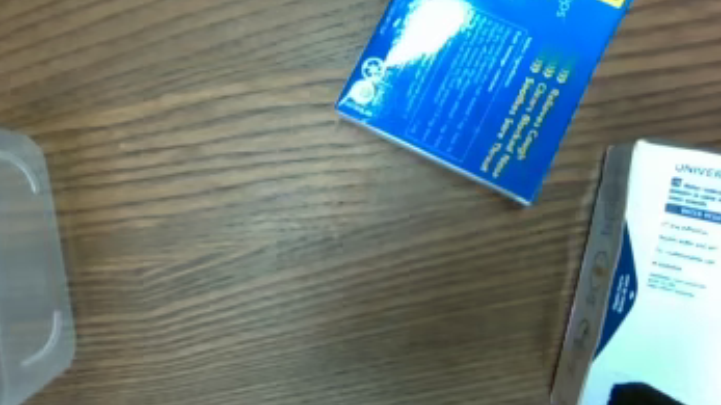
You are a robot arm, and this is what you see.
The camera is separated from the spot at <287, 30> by 287 millimeters.
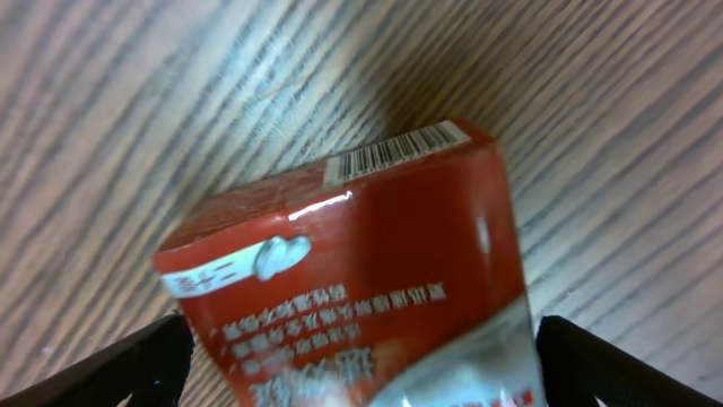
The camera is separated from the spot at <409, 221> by 69 millimeters.
